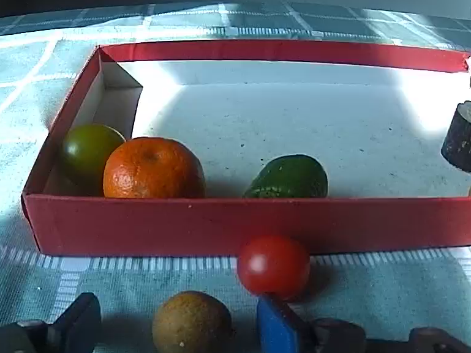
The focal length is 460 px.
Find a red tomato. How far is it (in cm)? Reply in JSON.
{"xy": [272, 263], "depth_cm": 16.4}
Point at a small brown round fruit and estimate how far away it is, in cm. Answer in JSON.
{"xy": [190, 327], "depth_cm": 14.2}
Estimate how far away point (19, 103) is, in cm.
32.1
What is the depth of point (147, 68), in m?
0.33
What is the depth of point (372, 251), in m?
0.19
